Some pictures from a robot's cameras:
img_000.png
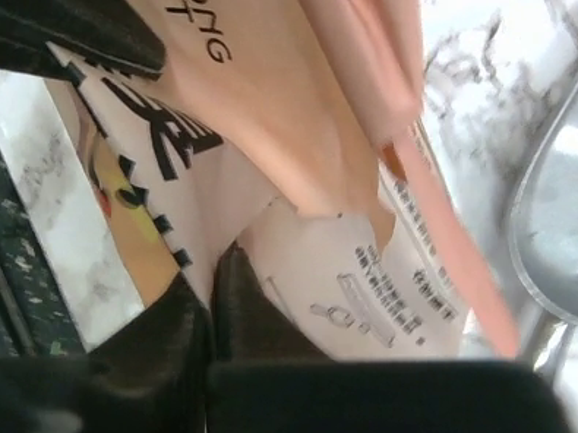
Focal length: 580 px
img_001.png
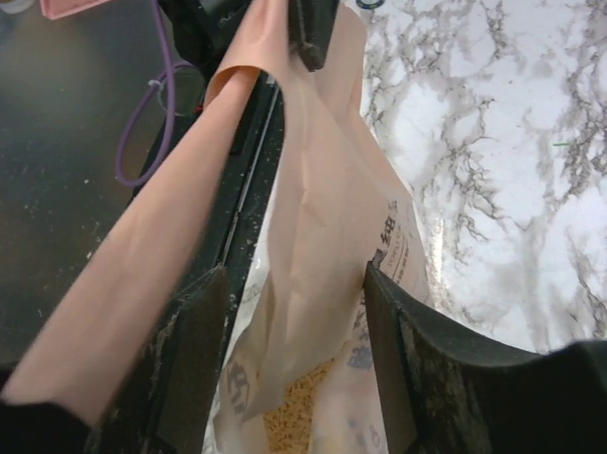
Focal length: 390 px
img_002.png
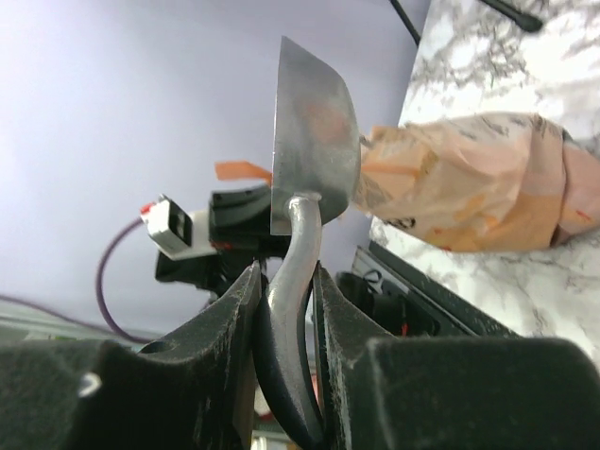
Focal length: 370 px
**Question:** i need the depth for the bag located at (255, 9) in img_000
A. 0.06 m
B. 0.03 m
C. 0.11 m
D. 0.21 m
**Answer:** C

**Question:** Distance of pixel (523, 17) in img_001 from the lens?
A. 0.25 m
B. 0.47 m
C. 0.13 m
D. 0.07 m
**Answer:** B

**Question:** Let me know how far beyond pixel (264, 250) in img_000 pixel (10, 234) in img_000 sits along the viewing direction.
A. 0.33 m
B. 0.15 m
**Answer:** B

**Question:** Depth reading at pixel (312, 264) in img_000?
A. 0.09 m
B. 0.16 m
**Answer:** B

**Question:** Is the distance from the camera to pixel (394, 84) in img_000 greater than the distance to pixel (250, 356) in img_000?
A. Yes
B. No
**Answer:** A

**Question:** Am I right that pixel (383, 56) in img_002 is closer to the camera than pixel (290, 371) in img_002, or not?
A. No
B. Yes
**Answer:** A

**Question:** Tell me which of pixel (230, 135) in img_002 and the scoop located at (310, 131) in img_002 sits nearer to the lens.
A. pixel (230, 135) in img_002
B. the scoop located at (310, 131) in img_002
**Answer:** B

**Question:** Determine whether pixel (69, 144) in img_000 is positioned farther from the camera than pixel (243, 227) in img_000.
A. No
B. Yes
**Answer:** B

